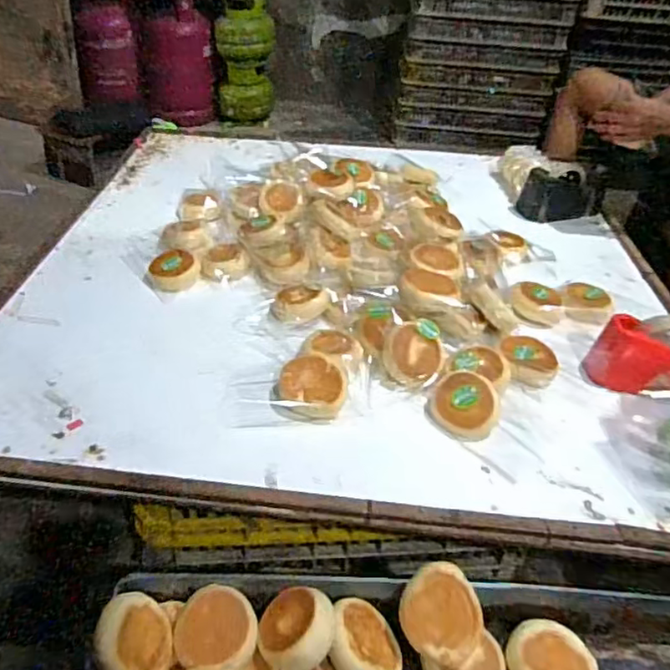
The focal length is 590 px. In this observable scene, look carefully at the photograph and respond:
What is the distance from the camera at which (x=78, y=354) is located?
90.3 cm

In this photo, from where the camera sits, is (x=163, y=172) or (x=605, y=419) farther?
(x=163, y=172)

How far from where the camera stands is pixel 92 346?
3.021 feet

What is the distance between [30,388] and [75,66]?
1981 millimetres

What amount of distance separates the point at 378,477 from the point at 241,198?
706 millimetres

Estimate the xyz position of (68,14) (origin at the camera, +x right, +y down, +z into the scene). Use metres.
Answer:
(-1.079, -1.297, 2.244)

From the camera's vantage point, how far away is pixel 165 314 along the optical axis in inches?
39.39

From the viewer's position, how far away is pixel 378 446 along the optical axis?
80.9 centimetres

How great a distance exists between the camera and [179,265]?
107.8cm

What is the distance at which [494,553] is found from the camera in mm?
971

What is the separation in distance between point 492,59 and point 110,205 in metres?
1.851

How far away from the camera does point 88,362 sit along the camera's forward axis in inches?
35.03

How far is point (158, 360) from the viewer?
0.914 meters

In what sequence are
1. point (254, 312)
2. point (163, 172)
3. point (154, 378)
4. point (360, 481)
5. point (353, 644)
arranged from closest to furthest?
1. point (353, 644)
2. point (360, 481)
3. point (154, 378)
4. point (254, 312)
5. point (163, 172)

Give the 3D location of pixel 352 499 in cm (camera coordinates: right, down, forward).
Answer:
(1.9, 19.3, 71.5)

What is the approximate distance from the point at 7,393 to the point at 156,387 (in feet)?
0.683

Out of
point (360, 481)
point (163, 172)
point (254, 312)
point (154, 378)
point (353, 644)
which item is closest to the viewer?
point (353, 644)

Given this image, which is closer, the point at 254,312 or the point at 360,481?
the point at 360,481

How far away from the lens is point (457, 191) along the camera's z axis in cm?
149.1

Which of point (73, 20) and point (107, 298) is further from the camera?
point (73, 20)

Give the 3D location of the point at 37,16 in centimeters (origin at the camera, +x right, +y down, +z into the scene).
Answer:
(-120.2, -128.8, 223.3)

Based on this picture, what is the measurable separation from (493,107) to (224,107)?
118.4 centimetres

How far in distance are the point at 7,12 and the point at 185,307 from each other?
6.724 ft
